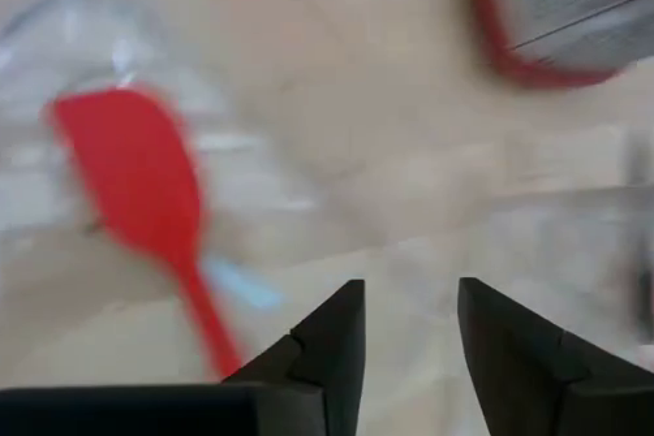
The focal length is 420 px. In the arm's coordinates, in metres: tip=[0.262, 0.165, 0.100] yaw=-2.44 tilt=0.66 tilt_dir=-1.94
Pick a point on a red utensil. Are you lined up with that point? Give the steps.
Red utensil: at (121, 132)
Where the gripper would land if lowered straight down: (268, 253)
Gap right in the picture ≈ -0.057 m
Gap up in the picture ≈ 0.050 m
Picture right, in the arm's axes = (cos(yaw), sin(yaw)) = (cos(-2.44), sin(-2.44)) = (-0.764, -0.645)
Picture up, in the arm's axes = (-sin(yaw), cos(yaw)) = (0.645, -0.764)
Move = gap right × picture right + gap up × picture up = -0.057 × (-0.764, -0.645) + 0.050 × (0.645, -0.764) = (0.076, -0.001) m
Goal = tip + move = (0.262, 0.165) + (0.076, -0.001) = (0.338, 0.164) m
Length of the move = √(0.076² + (-0.001)²) = 0.076 m
Lined up (within 0.02 m)? 0.076 ≥ 0.02, so no
